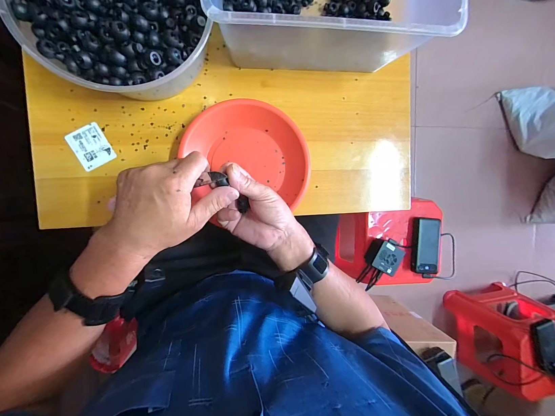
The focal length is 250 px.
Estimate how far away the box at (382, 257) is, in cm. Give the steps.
Edge pixels: (369, 245), (401, 263)
Physical size ≈ 10.1 cm
Size in the image = √((401 − 369)² + (263 − 245)²) = 37 px
Depth = focal length × physical size ÷ size in the image = 250 × 10.1 ÷ 37 = 68.2 cm
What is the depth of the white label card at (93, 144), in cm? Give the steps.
Edge pixels: (79, 128), (102, 165)
Physical size ≈ 6.6 cm
Size in the image = √((102 − 79)² + (165 − 128)²) = 44 px
Depth = focal length × physical size ÷ size in the image = 250 × 6.6 ÷ 44 = 37.5 cm
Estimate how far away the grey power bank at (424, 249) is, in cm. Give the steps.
Edge pixels: (427, 218), (423, 275)
Physical size ≈ 16.3 cm
Size in the image = √((427 − 423)² + (275 − 218)²) = 57 px
Depth = focal length × physical size ÷ size in the image = 250 × 16.3 ÷ 57 = 71.5 cm
